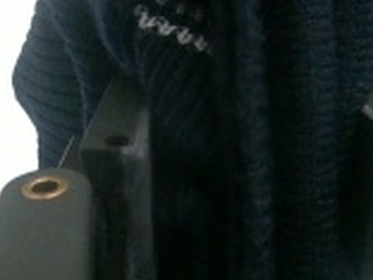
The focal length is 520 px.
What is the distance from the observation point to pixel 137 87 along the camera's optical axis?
0.104 metres

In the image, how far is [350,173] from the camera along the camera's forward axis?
94mm

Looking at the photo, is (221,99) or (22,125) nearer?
(221,99)

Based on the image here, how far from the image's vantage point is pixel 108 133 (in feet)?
0.287

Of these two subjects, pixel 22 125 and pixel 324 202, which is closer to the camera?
pixel 324 202

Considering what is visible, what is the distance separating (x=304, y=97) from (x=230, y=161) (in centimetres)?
1.7

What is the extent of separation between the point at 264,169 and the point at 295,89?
0.56 inches

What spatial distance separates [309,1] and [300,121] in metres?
0.020

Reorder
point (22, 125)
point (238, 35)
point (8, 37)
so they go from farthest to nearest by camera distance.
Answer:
point (8, 37), point (22, 125), point (238, 35)

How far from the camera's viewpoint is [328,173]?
90 millimetres

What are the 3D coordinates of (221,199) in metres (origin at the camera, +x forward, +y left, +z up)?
(0.095, -0.007, -0.011)

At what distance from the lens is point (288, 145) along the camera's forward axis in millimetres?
88

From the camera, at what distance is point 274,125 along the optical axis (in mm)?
89

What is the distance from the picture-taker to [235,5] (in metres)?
0.085

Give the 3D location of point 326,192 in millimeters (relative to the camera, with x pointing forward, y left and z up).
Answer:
(90, -25, -9)

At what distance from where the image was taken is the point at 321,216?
0.089 metres

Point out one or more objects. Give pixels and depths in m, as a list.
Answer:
- dark navy knit garment (262,51): 0.086 m

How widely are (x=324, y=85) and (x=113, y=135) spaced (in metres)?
0.036
